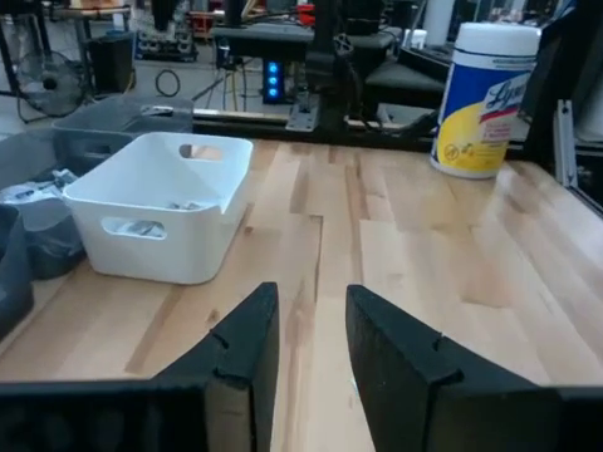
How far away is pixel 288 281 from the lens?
384 millimetres

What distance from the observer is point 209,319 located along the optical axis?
13.12 inches

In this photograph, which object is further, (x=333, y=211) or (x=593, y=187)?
(x=593, y=187)

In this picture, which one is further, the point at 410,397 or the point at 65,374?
the point at 65,374

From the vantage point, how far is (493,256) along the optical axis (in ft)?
1.46

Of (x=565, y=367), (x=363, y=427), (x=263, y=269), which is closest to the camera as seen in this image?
(x=363, y=427)

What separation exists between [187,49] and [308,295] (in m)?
4.10

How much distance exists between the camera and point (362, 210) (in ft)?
1.70

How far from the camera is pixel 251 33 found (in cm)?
97.7

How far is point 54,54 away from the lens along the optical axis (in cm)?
287.9

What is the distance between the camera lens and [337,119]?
731 millimetres

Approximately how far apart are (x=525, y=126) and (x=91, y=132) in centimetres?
68.9

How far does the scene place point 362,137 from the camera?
0.71 m

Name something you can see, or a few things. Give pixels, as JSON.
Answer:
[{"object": "white tray", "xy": [168, 201]}]

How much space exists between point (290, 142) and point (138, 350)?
0.48 metres

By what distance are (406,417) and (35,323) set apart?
0.34m

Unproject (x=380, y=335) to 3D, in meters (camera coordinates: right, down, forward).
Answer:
(0.015, 0.021, 0.080)

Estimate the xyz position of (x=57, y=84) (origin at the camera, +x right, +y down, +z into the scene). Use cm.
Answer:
(-173.0, -100.1, 277.2)
